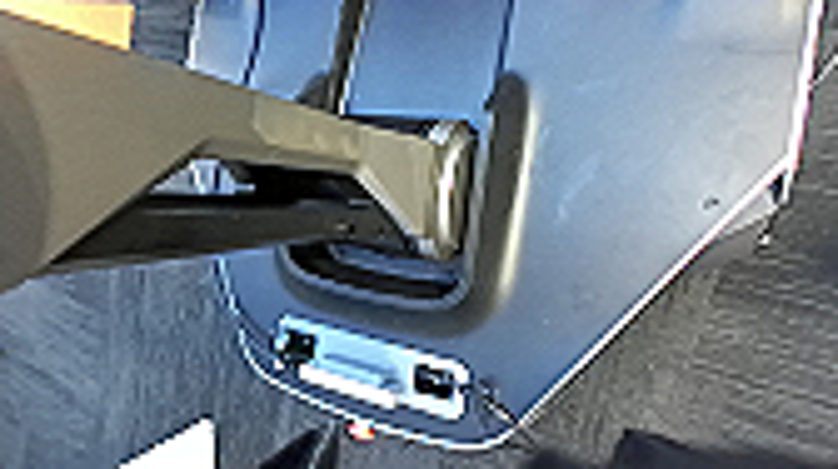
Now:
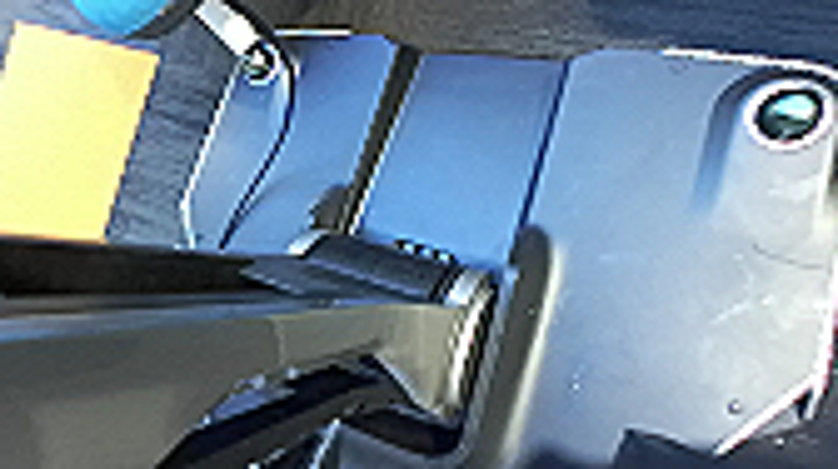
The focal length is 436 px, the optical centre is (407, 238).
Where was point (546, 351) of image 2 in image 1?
[531, 190]
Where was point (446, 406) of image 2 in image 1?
[438, 243]
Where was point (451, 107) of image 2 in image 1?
out of view
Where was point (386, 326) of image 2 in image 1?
[360, 143]
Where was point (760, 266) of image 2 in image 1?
[731, 65]
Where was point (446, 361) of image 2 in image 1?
[431, 195]
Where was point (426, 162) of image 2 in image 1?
[400, 38]
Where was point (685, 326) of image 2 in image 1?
[661, 138]
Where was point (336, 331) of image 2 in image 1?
[306, 129]
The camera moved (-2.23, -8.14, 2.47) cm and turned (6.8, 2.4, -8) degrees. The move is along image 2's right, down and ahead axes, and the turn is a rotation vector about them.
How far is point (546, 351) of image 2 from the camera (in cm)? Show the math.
Same point in image 1: (531, 190)
Lens distortion: small
With the camera's turn undone = (531, 190) rotated by (-6.8, -2.4, 8) degrees = (513, 258)
Parallax in y = 258 - 351 = -93 px
Pixels from centre = 258 - 238 = 20 px
Depth = (focal length * move down - pixels from centre * move ahead) / parallax = (436 * (-8.14) - 20 * 2.47) / (-93) = (-3549.04 - 49.4) / (-93) = -3598.44 / (-93) = 38.7 cm
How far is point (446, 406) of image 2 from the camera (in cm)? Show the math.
Same point in image 1: (438, 243)
Lens distortion: small
With the camera's turn undone = (438, 243) rotated by (-6.8, -2.4, 8) degrees = (415, 298)
Parallax in y = 298 - 406 = -108 px
Pixels from centre = 298 - 238 = 60 px
Depth = (focal length * move down - pixels from centre * move ahead) / parallax = (436 * (-8.14) - 60 * 2.47) / (-108) = (-3549.04 - 148.2) / (-108) = -3697.24 / (-108) = 34.2 cm
